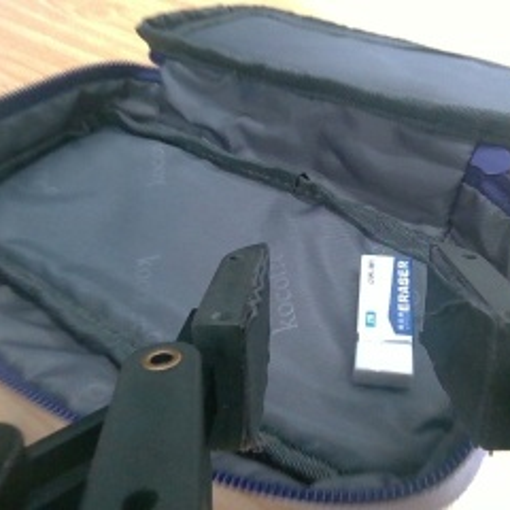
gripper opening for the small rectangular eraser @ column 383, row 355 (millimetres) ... 17
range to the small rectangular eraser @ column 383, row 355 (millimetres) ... 138
